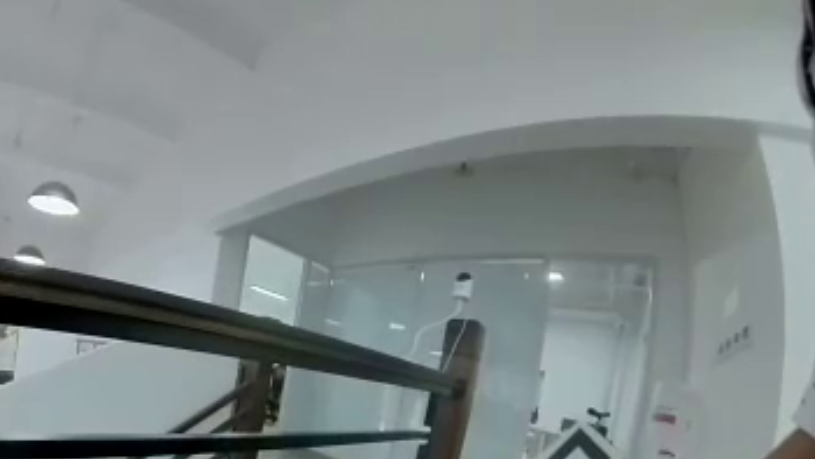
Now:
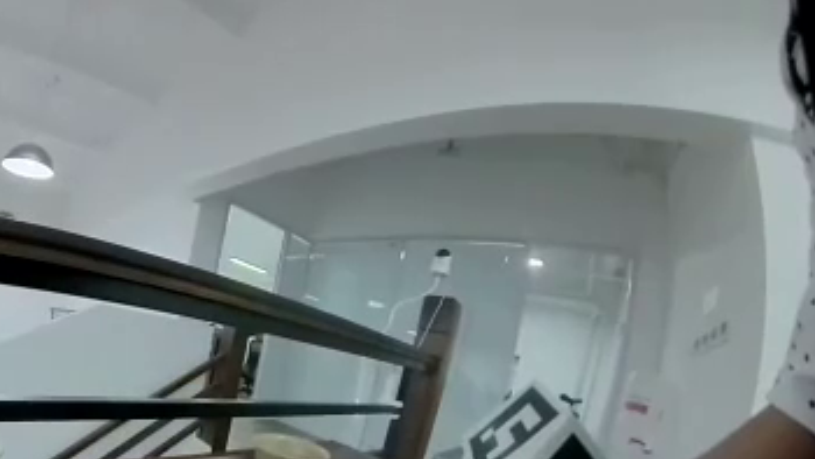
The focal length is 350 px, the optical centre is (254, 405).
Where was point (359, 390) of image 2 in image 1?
[385, 416]
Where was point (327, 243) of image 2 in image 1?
[346, 269]
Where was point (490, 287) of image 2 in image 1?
[511, 304]
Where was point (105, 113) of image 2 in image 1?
[126, 150]
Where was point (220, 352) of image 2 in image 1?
[245, 382]
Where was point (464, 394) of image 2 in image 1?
[491, 414]
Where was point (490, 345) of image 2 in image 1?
[514, 362]
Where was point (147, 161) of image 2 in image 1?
[169, 197]
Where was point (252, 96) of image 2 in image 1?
[268, 130]
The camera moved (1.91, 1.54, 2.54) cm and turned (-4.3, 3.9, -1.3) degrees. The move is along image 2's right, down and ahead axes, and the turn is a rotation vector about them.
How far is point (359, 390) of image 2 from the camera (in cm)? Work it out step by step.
In image 1: (385, 416)
Lens distortion: small
Corrected for the turn = (385, 416) rotated by (4.3, -3.9, 1.3) degrees = (359, 392)
Disparity in y = 392 − 390 = 2 px, too small to triangulate
Depth by eye ≈ 346.7 cm
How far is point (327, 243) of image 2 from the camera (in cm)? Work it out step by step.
In image 1: (346, 269)
Lens distortion: too large to triangulate
Depth by eye ≈ 405.1 cm
